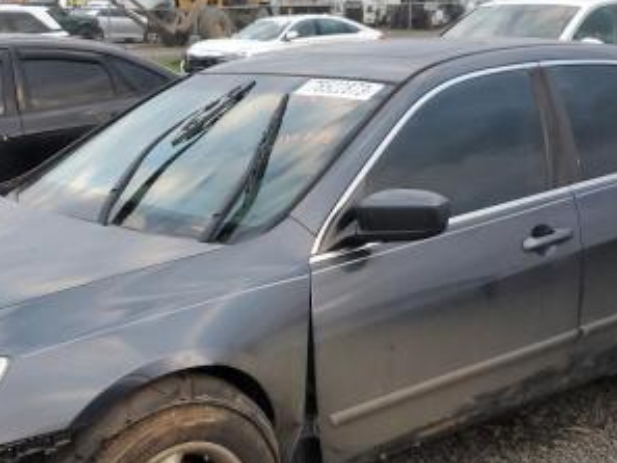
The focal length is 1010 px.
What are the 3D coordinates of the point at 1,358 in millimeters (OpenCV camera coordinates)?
(-789, 324, 2555)

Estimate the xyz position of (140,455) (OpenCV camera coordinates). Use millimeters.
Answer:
(-444, 592, 2637)

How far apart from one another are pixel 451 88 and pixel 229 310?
131 cm

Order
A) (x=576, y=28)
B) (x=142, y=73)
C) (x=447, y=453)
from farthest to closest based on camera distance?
(x=576, y=28) > (x=142, y=73) > (x=447, y=453)

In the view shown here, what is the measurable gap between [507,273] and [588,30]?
7706 millimetres

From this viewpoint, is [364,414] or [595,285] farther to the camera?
[595,285]

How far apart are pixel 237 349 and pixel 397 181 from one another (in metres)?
0.87

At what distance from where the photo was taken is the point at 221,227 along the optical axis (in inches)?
126

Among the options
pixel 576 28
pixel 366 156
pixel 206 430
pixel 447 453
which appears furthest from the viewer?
pixel 576 28

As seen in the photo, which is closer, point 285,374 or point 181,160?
point 285,374

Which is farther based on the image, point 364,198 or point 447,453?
point 447,453

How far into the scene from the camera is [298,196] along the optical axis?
3.24 m

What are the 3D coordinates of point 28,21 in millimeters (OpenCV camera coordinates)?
(-4868, -3637, 17548)

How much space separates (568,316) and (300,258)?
1.27m

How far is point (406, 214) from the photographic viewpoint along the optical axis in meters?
3.05

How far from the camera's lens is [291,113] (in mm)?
3617

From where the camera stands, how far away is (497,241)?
355 centimetres

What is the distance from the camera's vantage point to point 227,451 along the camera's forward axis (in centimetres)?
282

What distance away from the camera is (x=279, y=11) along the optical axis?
42.6 meters

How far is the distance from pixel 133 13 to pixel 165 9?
6.13 metres

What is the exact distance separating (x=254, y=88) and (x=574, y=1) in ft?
25.3

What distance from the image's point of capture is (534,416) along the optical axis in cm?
447

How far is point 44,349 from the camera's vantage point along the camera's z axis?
2591 millimetres
